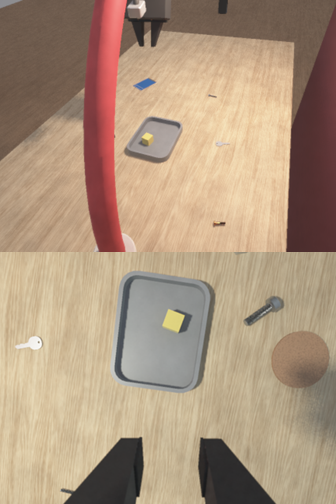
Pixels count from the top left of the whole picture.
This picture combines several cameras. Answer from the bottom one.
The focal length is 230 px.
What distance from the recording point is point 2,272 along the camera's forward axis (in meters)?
0.354

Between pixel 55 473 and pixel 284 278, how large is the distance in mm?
484

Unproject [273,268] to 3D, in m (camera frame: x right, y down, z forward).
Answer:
(0.162, -0.167, 0.346)

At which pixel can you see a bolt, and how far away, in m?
(269, 306), 0.336 m

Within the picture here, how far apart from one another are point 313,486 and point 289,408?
145mm

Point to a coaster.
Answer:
(300,359)

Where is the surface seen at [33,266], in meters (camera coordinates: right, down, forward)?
(-0.202, -0.168, 0.352)

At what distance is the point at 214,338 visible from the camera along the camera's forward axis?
0.359 meters

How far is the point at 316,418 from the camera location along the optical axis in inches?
14.58

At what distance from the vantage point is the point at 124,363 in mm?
363

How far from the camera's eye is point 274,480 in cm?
38.3

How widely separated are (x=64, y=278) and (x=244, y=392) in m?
0.332

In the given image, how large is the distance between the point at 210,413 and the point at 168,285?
21.2 centimetres

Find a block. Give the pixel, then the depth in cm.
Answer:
[173, 321], 33.0 cm

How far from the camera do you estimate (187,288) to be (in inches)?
13.72

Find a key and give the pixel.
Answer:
(32, 343)

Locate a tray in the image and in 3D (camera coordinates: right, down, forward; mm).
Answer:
(153,343), at (-23, -53, 358)

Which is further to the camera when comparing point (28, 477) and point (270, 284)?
point (28, 477)

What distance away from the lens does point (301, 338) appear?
35.3 centimetres

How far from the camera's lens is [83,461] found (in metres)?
0.384
